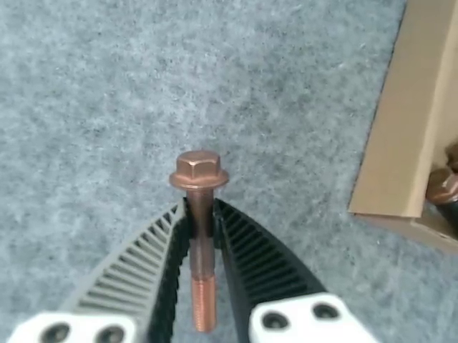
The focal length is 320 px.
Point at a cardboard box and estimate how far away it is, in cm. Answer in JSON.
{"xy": [416, 121], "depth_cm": 14.1}
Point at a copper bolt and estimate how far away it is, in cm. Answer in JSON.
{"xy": [199, 174], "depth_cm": 11.5}
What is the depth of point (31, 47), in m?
0.14
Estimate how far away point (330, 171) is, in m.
0.16
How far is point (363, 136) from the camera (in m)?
0.17
